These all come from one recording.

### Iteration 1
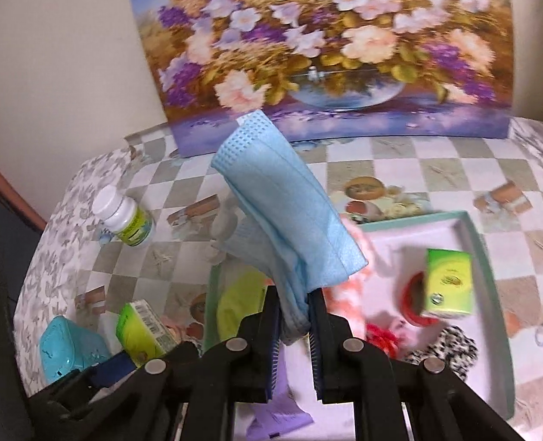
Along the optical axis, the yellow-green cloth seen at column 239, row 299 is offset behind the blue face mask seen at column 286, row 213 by 5.4 in.

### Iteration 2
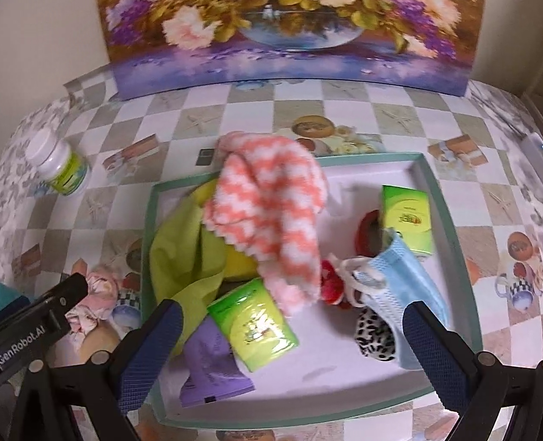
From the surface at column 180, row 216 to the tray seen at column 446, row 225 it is 10.2 in.
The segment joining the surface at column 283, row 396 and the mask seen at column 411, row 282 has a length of 5.6 in.
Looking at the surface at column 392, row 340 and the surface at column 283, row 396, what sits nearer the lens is the surface at column 392, row 340.

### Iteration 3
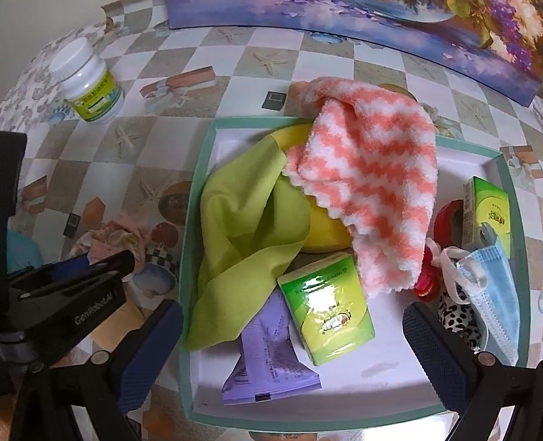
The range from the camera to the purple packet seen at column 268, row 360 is 5.3 in.
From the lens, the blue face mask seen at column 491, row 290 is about 4.8 in away.

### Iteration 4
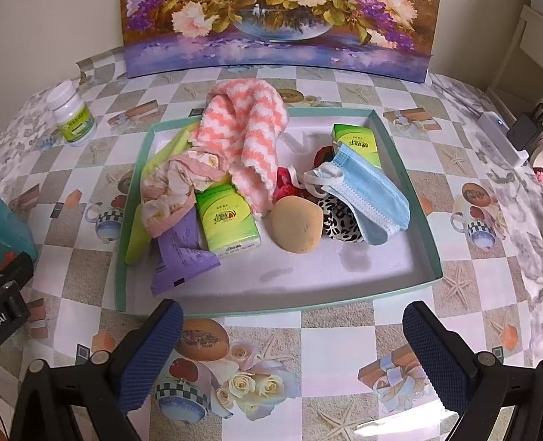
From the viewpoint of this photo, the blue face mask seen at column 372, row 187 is 8.2 in away.
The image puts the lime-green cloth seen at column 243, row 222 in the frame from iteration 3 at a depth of 6.8 in.
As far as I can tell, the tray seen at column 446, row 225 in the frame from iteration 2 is 8.6 in from the camera.
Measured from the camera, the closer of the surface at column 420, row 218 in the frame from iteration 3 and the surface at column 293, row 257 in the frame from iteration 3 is the surface at column 420, row 218 in the frame from iteration 3.
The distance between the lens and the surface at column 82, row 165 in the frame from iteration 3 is 9.3 in.
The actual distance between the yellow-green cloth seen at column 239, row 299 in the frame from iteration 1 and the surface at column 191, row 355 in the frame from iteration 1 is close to 4.1 in.
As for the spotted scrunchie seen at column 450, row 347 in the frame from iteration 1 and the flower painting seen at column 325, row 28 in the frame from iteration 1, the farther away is the flower painting.
